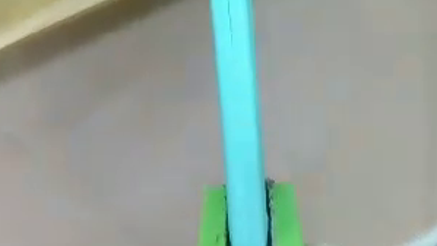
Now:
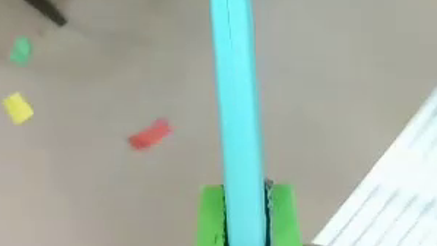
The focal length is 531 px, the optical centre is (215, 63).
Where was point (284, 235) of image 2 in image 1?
on the gripper
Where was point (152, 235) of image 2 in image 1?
out of view
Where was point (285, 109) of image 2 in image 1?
out of view
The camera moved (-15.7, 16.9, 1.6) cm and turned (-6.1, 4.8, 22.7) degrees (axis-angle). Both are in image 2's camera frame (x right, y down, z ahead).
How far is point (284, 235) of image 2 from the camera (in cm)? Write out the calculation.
Match in image 1: it moves with the camera, so can't triangulate
Depth by eye ≈ 11.7 cm
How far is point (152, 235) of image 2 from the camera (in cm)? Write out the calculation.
Match in image 1: out of view, so can't triangulate
Depth by eye ≈ 59.0 cm
